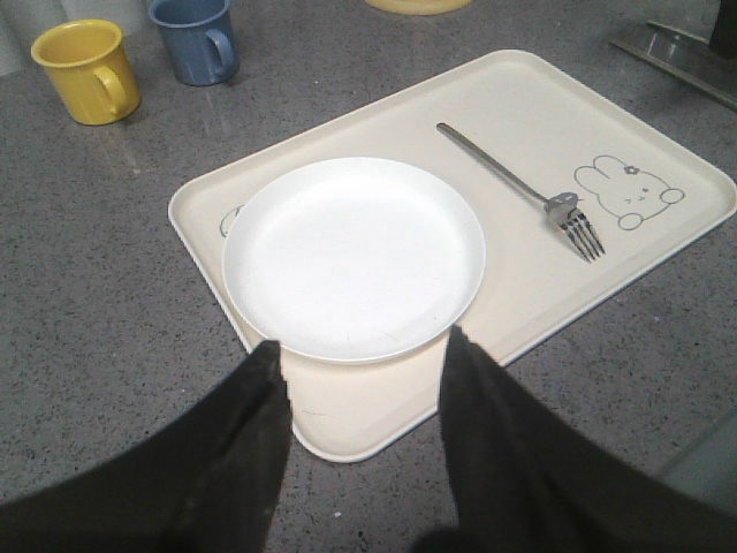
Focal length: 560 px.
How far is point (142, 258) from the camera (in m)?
0.423
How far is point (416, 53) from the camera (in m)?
0.590
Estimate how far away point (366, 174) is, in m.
0.455
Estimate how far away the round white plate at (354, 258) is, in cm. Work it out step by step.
True span ≈ 18.0 cm
Edges: (223, 260), (484, 260)
Span in pixels = 484 − 223 = 261 px
Depth = focal length × true span ÷ span in pixels = 560 × 18.0 ÷ 261 = 38.6 cm
